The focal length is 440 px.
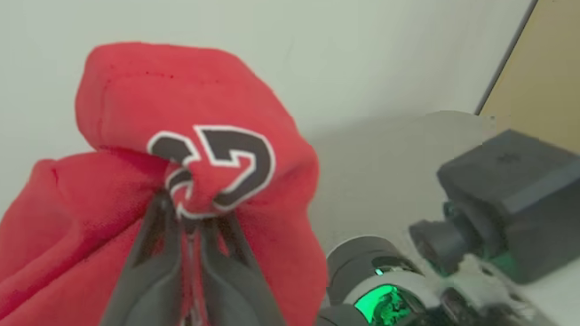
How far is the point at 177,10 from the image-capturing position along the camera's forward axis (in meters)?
0.565

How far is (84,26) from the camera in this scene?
474 millimetres

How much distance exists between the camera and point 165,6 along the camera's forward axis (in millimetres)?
549

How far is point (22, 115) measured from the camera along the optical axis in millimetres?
465

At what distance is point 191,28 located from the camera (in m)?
0.594
